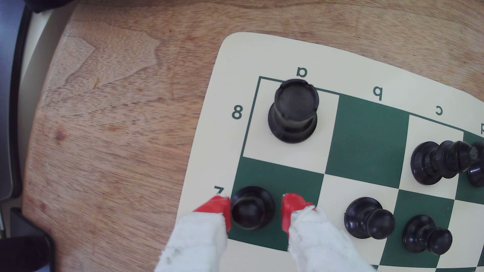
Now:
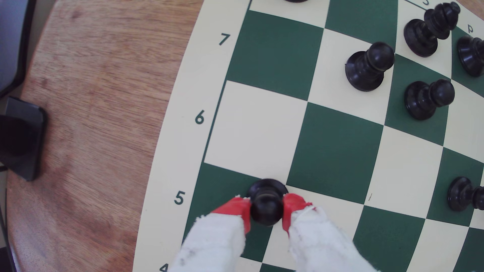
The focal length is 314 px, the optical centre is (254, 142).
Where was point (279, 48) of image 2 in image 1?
[276, 201]
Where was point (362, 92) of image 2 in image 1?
[361, 237]
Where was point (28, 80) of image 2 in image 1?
[26, 198]
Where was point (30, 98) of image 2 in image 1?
[32, 217]
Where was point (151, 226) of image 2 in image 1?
out of view
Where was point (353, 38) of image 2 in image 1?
[355, 180]
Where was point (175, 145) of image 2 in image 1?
out of view
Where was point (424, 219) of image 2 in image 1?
out of view
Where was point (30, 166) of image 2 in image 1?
out of view
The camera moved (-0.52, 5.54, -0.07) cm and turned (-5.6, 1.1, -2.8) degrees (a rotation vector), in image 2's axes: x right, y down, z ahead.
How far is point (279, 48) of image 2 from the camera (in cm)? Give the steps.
In image 1: (276, 201)
Lens distortion: small
With the camera's turn undone = (276, 201) rotated by (5.6, -1.1, 2.8) degrees = (268, 171)
Shift in y = 171 − 48 = 123 px
Pixels from centre = 171 − 142 = 29 px
Depth = (focal length × move down − pixels from centre × move ahead) / shift = (314 × 5.54 − 29 × (-0.07)) / 123 = (1739.56 − (-2.03)) / 123 = 1741.59 / 123 = 14.2 cm
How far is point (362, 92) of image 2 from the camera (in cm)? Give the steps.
In image 1: (361, 237)
Lens distortion: too large to triangulate
Depth ≈ 13.3 cm
